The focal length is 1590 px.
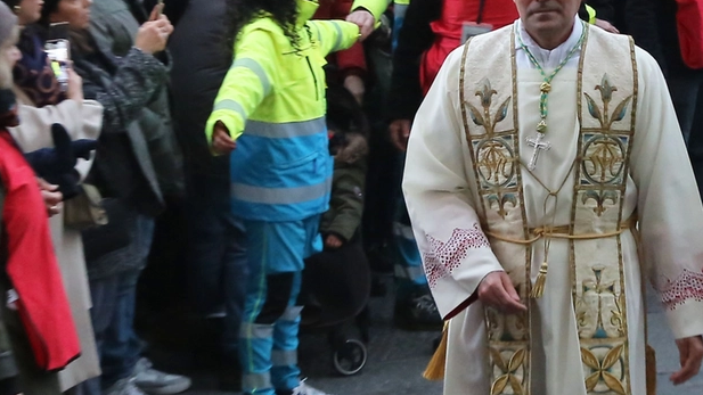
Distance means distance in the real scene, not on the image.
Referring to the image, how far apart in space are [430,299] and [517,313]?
3.20 metres

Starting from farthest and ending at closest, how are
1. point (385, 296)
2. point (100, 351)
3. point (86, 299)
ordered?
point (385, 296) → point (100, 351) → point (86, 299)

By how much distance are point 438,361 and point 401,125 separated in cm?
270

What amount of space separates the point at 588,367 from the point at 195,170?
279 centimetres

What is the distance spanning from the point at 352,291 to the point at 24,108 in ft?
7.65

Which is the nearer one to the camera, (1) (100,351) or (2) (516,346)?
(2) (516,346)

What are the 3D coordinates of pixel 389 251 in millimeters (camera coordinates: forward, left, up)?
(7674, -181, -258)

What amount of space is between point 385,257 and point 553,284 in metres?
3.93

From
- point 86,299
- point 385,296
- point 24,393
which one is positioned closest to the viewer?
point 24,393

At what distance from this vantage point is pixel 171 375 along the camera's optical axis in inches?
260

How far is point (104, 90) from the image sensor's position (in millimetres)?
5264

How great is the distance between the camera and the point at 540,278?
4000 mm

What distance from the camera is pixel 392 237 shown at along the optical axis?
7508mm

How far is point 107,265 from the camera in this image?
557 cm

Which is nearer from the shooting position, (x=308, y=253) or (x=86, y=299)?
(x=86, y=299)

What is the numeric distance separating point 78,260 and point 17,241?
4.33 ft

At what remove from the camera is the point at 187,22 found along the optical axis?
6.30m

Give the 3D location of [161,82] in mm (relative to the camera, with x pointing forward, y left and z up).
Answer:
(5388, 649, 392)

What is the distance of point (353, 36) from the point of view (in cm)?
629

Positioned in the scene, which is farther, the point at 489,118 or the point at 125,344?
the point at 125,344

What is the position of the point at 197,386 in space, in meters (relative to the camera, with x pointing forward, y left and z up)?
(6.56, 0.64, -0.78)

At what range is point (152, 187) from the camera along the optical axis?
5681mm

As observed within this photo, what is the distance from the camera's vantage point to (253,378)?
5862 mm
